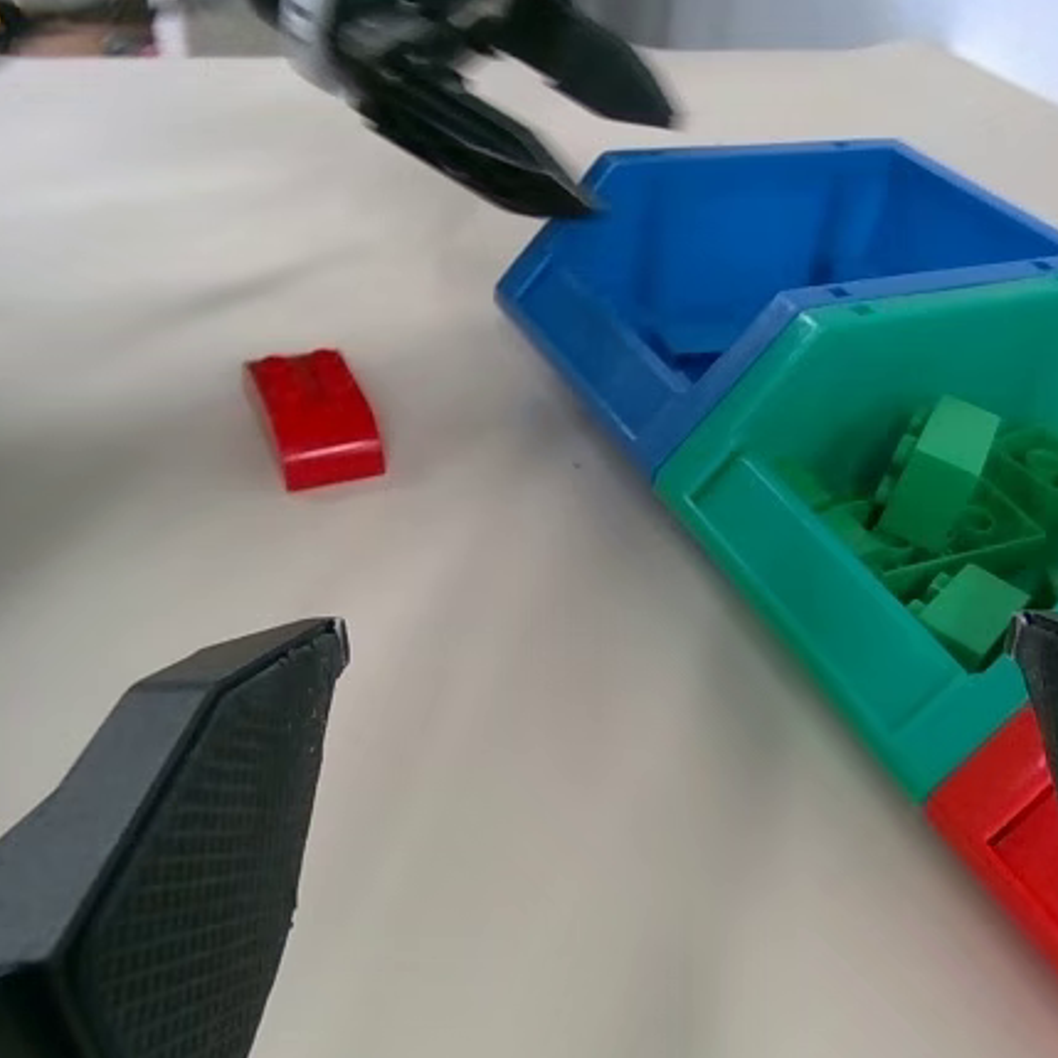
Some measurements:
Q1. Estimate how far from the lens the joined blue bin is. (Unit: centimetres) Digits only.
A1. 39.1

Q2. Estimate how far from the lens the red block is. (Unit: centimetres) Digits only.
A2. 30.9

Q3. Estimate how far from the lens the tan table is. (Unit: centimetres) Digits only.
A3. 23.1

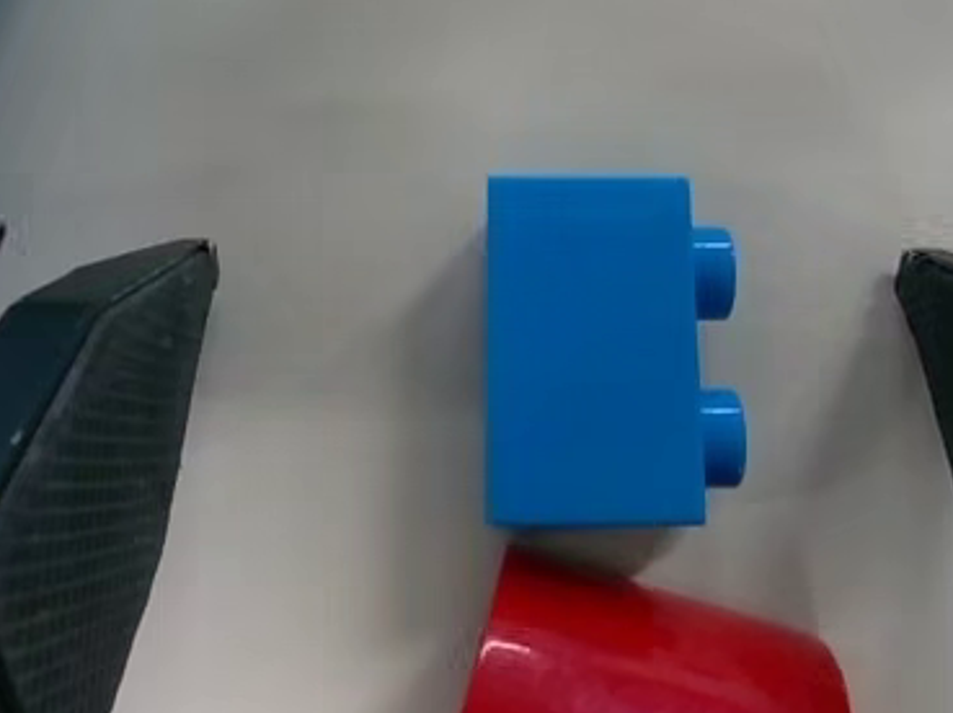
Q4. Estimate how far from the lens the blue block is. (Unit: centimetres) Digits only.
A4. 8.6

